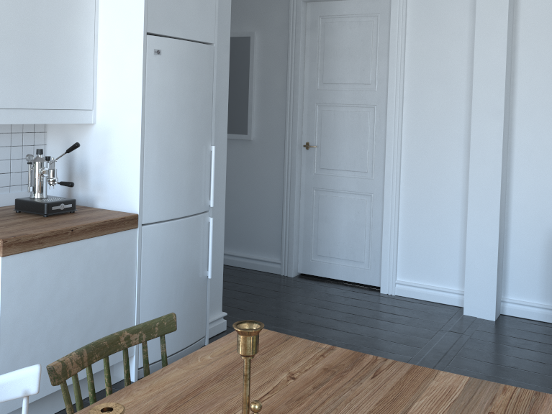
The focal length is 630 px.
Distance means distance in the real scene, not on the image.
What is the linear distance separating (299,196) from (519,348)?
2.19 m

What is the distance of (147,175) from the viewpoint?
11.0 ft

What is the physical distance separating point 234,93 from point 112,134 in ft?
7.82

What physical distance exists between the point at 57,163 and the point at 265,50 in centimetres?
241

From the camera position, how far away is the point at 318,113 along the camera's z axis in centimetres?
530

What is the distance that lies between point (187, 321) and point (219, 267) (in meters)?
0.49

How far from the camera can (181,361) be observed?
1895 mm

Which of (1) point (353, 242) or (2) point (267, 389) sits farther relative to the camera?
(1) point (353, 242)

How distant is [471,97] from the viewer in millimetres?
4565

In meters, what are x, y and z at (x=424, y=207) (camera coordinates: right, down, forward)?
(1.14, 0.00, 4.86)

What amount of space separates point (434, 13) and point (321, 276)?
2.36 m

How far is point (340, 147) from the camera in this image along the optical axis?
5.23 metres

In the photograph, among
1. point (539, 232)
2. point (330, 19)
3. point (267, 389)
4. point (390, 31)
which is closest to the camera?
point (267, 389)

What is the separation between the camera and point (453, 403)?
5.49 feet

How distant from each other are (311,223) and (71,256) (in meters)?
2.75

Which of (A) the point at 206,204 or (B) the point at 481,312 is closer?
(A) the point at 206,204

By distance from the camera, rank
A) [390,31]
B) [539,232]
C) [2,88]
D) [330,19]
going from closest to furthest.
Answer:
1. [2,88]
2. [539,232]
3. [390,31]
4. [330,19]

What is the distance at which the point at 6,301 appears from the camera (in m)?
2.73

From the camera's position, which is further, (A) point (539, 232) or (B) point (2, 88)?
(A) point (539, 232)

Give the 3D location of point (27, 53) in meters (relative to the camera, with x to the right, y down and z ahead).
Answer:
(-1.18, -0.73, 3.00)

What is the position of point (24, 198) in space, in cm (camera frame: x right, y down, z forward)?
(-126, -5, 327)

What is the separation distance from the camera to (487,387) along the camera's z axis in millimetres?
1766

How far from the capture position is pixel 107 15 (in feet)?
10.8
